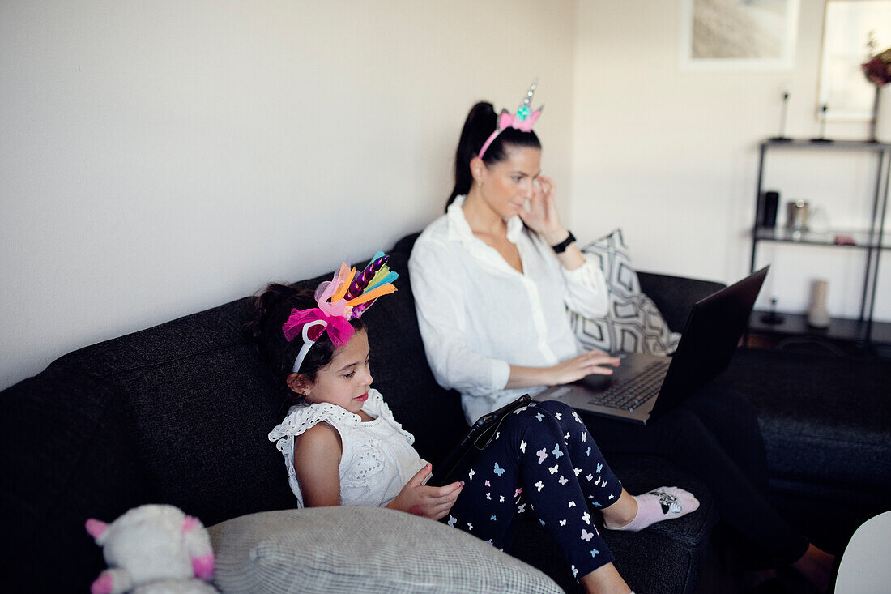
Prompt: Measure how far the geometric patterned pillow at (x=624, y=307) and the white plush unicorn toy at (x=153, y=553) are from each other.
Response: 1.56 meters.

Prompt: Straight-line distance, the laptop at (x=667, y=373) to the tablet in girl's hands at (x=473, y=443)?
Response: 0.42 meters.

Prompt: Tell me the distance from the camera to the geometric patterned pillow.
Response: 2.61 meters.

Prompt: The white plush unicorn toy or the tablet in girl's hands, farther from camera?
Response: The tablet in girl's hands.

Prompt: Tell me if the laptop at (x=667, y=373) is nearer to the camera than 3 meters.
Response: Yes.

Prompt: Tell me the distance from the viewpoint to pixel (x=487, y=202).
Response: 2.25 meters.

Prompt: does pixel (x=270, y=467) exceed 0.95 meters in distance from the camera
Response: Yes.

